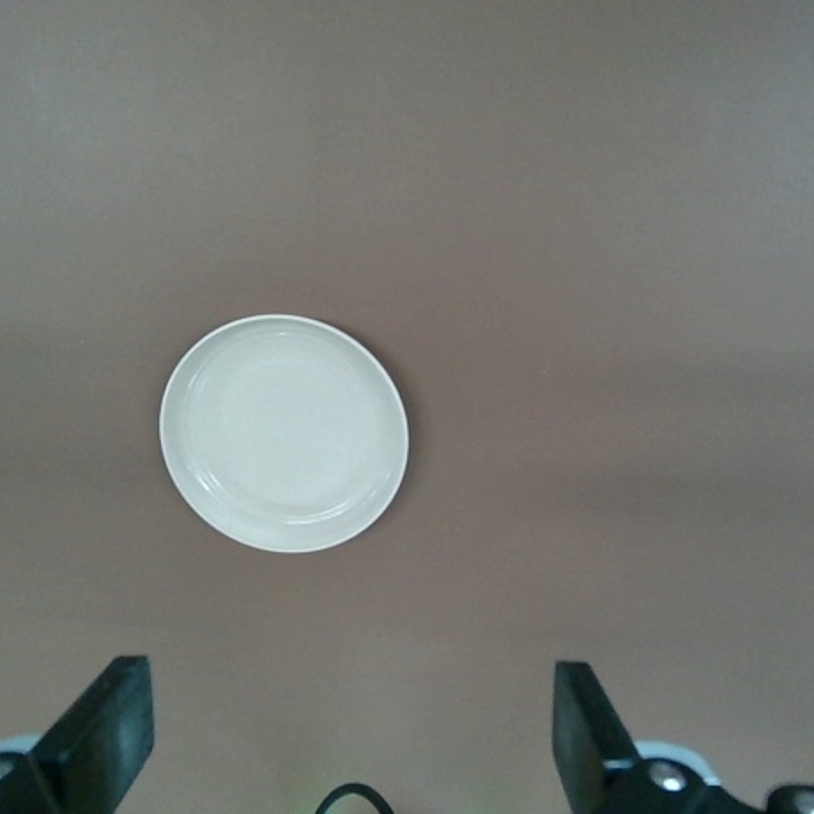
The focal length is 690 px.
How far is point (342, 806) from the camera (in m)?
0.685
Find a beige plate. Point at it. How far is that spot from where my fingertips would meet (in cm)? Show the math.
Where the fingertips would meet: pixel (359, 676), depth: about 16.4 cm
Beige plate: pixel (285, 432), depth: about 56.4 cm
Ahead = object depth - fingertip depth = 56.4 - 16.4 = 40.0 cm
Right of the fingertips: about -8.7 cm
Down from the fingertips: about -5.5 cm
Straight-line distance = sqrt(ahead^2 + right^2 + down^2) = sqrt(40.0^2 + (-8.7)^2 + (-5.5)^2) = 41.3 cm
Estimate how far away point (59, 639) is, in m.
0.641
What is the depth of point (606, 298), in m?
0.524
